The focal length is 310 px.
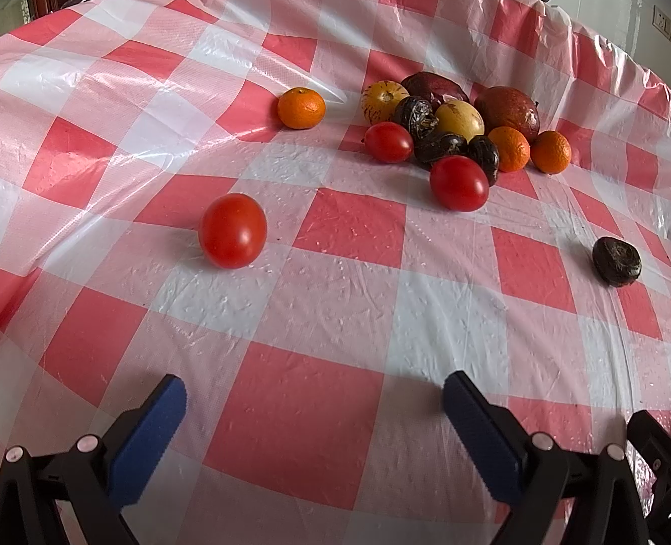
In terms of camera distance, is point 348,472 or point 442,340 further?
point 442,340

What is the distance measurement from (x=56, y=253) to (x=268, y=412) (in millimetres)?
179

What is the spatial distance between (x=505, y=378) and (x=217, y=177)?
8.35 inches

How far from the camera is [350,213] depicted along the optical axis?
0.581ft

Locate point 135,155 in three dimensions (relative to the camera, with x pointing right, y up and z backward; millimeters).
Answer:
(-143, 89, -179)

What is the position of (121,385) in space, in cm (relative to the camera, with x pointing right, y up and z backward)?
(-9.2, -4.8, -10.3)

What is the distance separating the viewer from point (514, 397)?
11.0 cm

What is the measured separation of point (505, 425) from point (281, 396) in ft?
0.260

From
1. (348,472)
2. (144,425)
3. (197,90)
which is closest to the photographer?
(144,425)

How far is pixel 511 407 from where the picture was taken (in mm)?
107

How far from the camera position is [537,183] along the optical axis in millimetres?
227

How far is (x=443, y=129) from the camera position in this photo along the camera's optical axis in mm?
218

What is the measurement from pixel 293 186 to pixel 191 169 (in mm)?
85

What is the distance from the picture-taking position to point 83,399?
96 mm

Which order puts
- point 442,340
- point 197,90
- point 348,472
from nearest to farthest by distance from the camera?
point 348,472
point 442,340
point 197,90

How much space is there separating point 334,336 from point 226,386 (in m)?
0.049

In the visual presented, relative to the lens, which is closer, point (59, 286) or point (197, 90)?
point (59, 286)

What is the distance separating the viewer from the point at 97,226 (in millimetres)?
166

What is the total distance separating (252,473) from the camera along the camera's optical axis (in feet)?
0.290

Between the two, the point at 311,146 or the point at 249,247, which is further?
the point at 311,146

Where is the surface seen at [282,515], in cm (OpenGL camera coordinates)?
(-1.7, -8.2, -8.0)

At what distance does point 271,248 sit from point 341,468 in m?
0.109

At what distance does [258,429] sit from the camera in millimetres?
100
